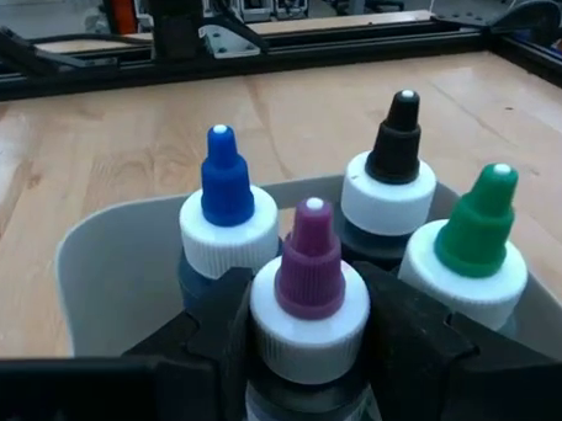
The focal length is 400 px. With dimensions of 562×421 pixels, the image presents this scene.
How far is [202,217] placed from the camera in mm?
102

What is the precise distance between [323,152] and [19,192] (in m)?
0.21

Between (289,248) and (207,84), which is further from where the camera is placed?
(207,84)

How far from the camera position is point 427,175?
11.8cm

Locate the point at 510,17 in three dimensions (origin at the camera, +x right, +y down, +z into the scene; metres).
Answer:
(0.259, -0.218, 0.459)

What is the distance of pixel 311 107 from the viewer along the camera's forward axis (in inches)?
13.82

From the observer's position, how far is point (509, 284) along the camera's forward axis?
88mm

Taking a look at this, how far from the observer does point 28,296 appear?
202 mm

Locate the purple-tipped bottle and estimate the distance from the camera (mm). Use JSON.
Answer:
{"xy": [308, 308], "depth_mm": 79}

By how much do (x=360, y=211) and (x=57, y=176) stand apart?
0.795ft

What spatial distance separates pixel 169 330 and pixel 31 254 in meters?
0.20

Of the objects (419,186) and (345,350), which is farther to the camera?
(419,186)

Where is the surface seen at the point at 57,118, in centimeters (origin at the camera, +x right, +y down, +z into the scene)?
(-19.2, -7.9, 33.5)

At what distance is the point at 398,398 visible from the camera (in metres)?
0.08

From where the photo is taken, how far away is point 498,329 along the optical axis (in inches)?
3.64

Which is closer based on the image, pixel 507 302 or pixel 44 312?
pixel 507 302

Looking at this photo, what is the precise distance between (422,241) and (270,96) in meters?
0.29

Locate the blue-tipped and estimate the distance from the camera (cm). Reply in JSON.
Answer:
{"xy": [227, 212], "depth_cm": 9.7}

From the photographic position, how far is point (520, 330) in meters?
0.12
